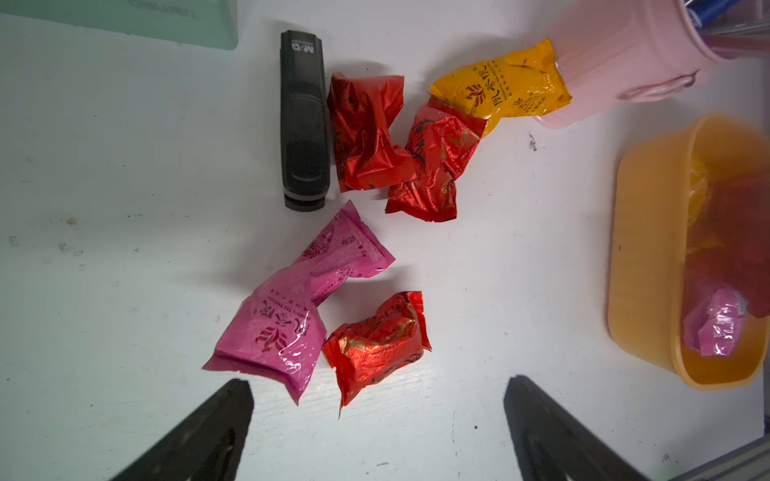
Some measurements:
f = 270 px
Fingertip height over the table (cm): 12.0
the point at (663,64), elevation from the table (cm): 9.6
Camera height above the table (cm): 21.0
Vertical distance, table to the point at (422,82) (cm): 0.0
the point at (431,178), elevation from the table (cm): 3.6
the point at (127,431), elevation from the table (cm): 0.0
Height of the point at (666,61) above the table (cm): 9.8
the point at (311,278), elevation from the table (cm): 5.6
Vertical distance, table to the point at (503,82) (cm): 4.5
